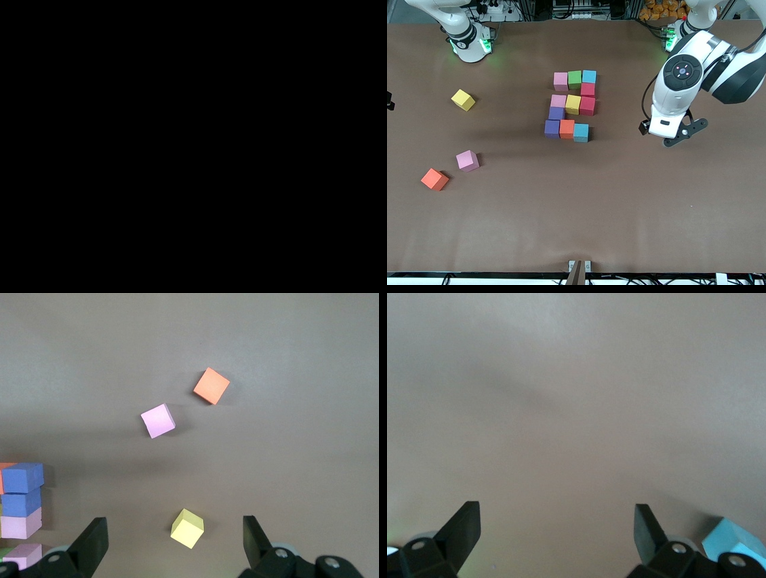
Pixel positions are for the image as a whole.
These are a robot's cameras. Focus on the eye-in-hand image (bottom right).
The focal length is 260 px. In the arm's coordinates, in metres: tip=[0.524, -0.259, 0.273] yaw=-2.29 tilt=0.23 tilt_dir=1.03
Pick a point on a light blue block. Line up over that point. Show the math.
Light blue block: at (734, 545)
Spot straight below the gripper: (605, 433)
Gap right in the image ≈ 0.185 m
Gap up in the image ≈ -0.145 m
Image right, in the arm's axes = (cos(yaw), sin(yaw)) = (cos(-2.29), sin(-2.29)) = (-0.659, -0.752)
Image up, in the arm's axes = (-sin(yaw), cos(yaw)) = (0.752, -0.659)
Move = gap right · image right + gap up · image up = 0.185 · (-0.659, -0.752) + (-0.145) · (0.752, -0.659) = (-0.231, -0.044) m
Target = tip + move = (0.524, -0.259) + (-0.231, -0.044) = (0.293, -0.303) m
Distance to move = √((-0.231)² + (-0.044)²) = 0.235 m
Lined up already (within 0.02 m)? 0.235 ≥ 0.02, so no
